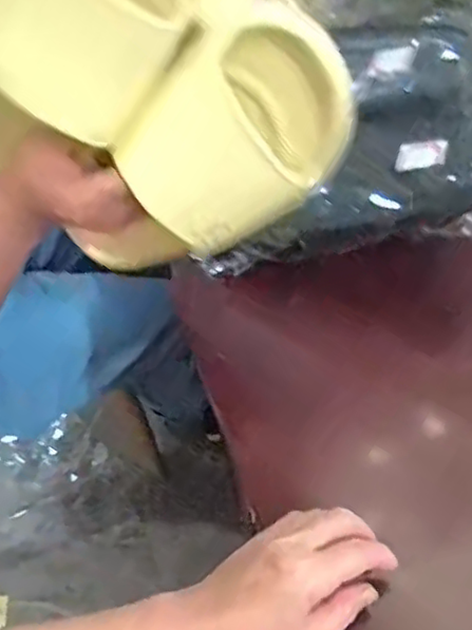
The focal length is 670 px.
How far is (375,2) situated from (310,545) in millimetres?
483

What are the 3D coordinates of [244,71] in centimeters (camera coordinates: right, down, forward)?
(0.5, -13.0, 39.2)

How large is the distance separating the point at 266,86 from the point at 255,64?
13 mm

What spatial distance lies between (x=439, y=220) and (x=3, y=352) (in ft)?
2.132

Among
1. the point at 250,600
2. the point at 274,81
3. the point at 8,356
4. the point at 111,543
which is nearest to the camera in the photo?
the point at 250,600

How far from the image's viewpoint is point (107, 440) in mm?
1355

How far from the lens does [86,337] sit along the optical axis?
0.936 meters

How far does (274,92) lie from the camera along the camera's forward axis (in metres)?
0.400

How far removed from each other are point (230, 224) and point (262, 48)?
103 mm

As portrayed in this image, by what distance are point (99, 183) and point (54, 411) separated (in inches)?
23.48

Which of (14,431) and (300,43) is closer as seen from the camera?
(300,43)

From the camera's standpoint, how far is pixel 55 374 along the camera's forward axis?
3.088 ft

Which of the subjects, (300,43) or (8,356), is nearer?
(300,43)

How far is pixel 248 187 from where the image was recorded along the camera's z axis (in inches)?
16.91

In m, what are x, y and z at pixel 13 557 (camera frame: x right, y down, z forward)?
(-0.435, 0.475, 1.269)

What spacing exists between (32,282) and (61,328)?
7.2cm

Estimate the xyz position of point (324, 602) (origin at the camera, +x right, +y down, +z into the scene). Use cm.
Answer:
(5.0, 16.3, 35.9)

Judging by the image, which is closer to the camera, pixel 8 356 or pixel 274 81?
pixel 274 81

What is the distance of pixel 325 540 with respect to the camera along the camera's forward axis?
0.365 m

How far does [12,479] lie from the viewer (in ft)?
4.269

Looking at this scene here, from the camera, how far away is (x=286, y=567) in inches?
13.89

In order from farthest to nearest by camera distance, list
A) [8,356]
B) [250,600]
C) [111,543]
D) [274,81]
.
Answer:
[111,543]
[8,356]
[274,81]
[250,600]

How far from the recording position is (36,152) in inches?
17.10
